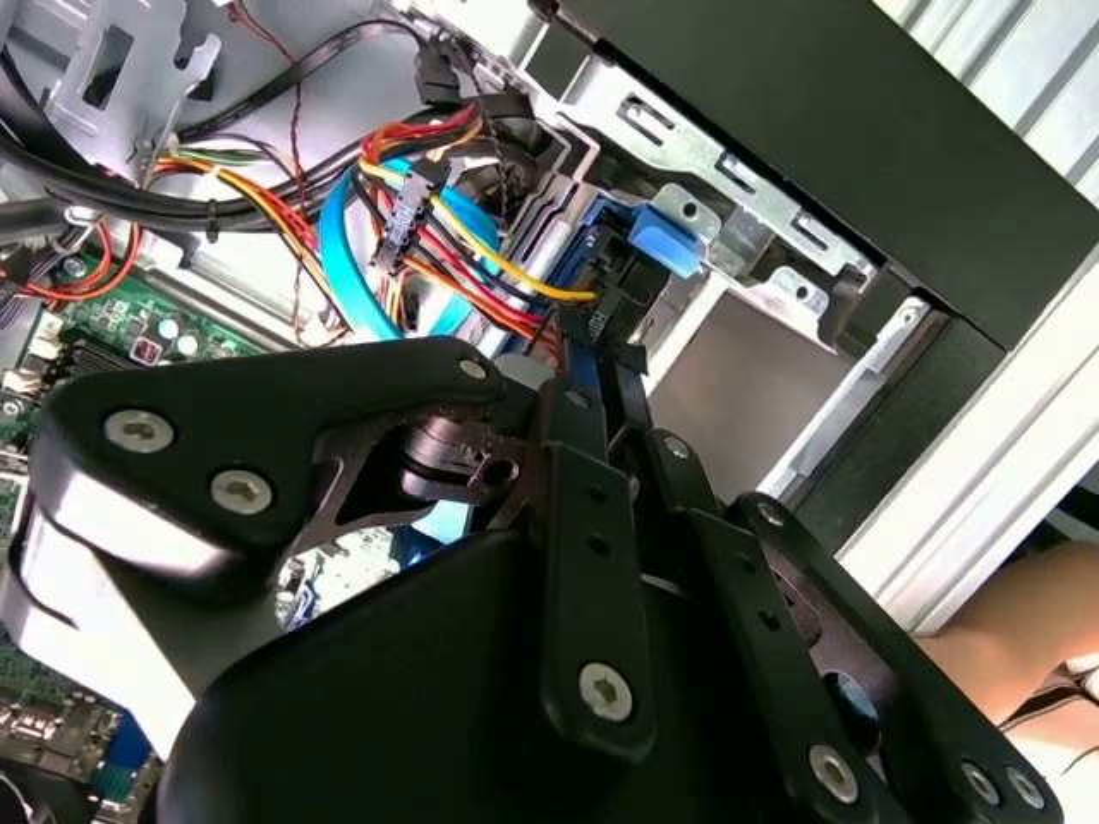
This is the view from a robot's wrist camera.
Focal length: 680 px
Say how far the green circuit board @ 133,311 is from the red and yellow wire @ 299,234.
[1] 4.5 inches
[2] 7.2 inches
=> 1
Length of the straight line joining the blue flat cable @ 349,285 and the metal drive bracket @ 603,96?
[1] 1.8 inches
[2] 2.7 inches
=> 2
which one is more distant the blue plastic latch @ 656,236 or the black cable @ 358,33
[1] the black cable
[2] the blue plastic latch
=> 1
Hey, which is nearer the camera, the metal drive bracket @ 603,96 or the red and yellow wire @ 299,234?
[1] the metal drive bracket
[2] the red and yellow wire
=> 1
